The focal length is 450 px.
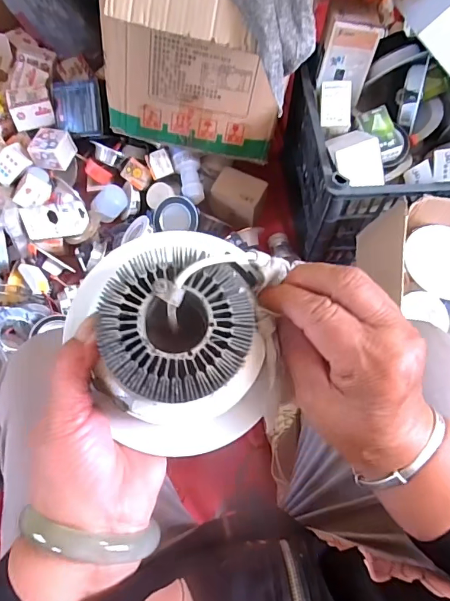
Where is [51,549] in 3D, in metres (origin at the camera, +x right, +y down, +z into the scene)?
(-0.089, 0.128, 0.230)

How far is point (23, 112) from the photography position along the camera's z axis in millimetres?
923

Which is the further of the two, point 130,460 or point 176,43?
point 176,43

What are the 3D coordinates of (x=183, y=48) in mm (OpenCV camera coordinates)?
(-69, -420, 745)

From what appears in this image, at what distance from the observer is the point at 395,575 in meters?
0.261

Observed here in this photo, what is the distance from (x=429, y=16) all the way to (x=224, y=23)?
12.28 inches

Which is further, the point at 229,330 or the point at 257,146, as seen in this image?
the point at 257,146

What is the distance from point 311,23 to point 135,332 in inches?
24.34

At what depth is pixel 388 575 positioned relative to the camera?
0.260 metres

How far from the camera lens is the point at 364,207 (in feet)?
2.545

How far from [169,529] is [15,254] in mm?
672

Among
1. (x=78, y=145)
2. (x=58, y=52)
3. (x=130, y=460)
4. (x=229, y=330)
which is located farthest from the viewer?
(x=58, y=52)

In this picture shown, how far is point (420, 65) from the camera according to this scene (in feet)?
2.491

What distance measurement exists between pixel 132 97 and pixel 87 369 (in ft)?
2.373

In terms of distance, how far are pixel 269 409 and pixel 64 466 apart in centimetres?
11.3

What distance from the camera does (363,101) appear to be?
84.9 centimetres

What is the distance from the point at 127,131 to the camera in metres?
0.884

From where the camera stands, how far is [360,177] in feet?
2.401

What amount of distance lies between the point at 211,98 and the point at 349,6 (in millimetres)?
275

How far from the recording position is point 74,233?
92.3 cm

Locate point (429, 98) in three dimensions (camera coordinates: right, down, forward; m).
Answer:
(0.399, -0.393, 0.870)

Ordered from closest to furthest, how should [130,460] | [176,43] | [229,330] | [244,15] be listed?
1. [229,330]
2. [130,460]
3. [244,15]
4. [176,43]

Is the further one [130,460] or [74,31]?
[74,31]
